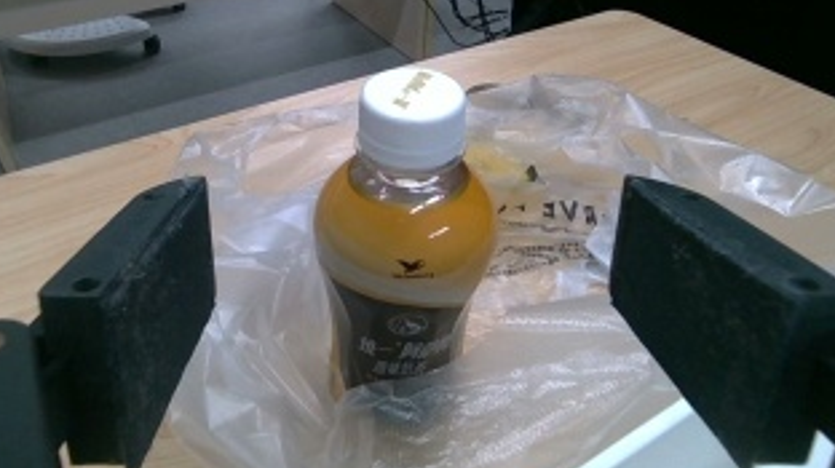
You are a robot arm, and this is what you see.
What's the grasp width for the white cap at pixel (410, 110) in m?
About 0.028 metres, judging by the image.
